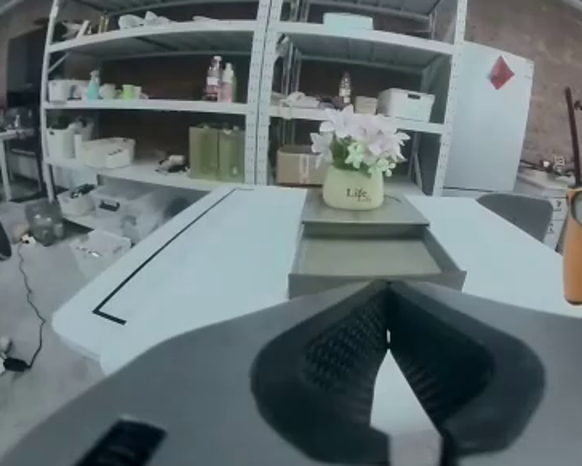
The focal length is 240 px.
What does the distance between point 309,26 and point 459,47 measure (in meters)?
0.765

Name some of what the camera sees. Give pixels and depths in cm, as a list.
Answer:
- drawer [368,265]: 37.4 cm

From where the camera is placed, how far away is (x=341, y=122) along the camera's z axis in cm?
36.7

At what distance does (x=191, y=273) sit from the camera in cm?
37.9

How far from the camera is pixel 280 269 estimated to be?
0.387 metres

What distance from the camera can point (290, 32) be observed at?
0.938m

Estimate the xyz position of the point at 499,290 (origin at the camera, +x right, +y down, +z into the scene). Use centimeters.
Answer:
(29.6, 10.9, 28.1)

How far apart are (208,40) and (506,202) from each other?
1801 millimetres

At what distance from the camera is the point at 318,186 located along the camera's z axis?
127.4cm

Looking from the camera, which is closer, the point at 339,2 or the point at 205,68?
the point at 339,2

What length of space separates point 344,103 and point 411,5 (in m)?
0.944

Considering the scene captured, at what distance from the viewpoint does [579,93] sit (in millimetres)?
894

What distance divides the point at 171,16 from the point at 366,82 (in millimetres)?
1745

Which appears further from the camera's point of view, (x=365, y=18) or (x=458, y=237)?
(x=365, y=18)

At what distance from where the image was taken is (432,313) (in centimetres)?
7.8

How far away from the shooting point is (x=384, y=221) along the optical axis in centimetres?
40.9

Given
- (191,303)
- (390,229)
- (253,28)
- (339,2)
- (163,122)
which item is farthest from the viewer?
(163,122)

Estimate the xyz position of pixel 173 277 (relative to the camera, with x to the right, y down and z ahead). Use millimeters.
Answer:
(-169, 67, 367)
